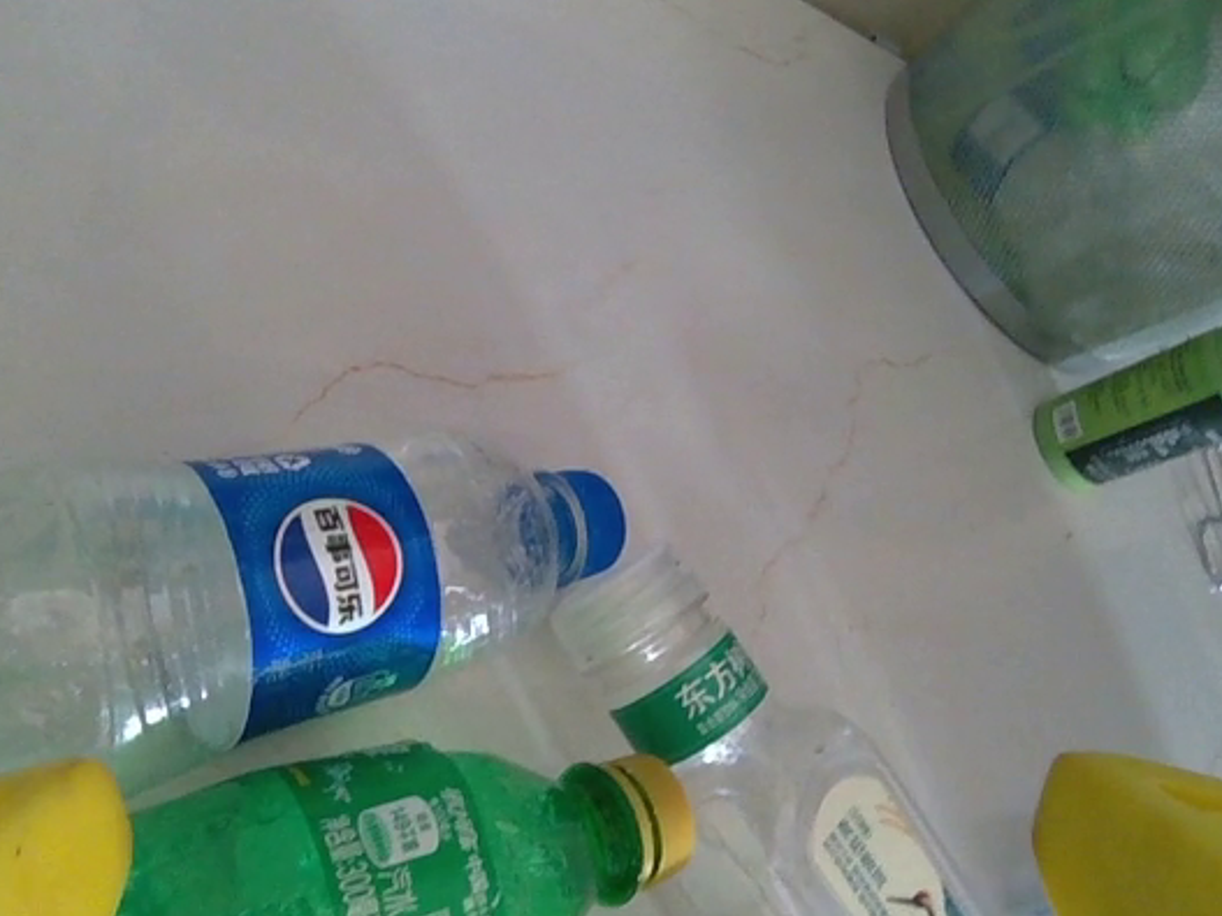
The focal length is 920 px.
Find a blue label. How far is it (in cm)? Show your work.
Pixel: (325, 525)
Edge pixels: (301, 452), (350, 705)
Size in the image = sqrt((350 - 301)^2 + (705 - 452)^2) = 258 px
True size ≈ 5.2 cm
Depth = focal length * true size / size in the image = 920 * 5.2 / 258 = 18.5 cm
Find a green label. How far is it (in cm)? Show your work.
Pixel: (708, 699)
Edge pixels: (635, 746), (754, 666)
Size in the image = sqrt((754 - 635)^2 + (746 - 666)^2) = 143 px
True size ≈ 3.7 cm
Depth = focal length * true size / size in the image = 920 * 3.7 / 143 = 23.8 cm
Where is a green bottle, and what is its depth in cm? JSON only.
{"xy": [404, 882], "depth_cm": 15.6}
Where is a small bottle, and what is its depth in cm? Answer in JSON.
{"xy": [822, 859], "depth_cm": 21.2}
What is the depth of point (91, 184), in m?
0.236
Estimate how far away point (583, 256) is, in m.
0.327
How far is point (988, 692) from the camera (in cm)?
36.3
